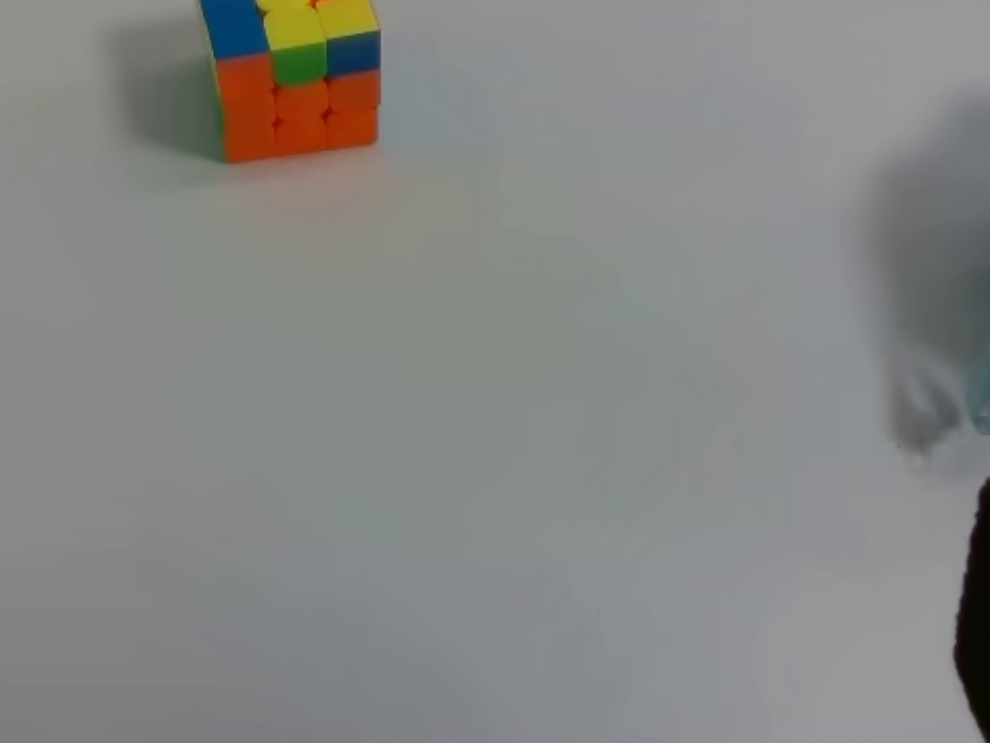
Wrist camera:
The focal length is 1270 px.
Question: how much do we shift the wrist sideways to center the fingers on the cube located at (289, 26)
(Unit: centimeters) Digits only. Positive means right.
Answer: -3.8

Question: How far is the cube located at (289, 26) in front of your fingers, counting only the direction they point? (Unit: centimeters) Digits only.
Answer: 32.1

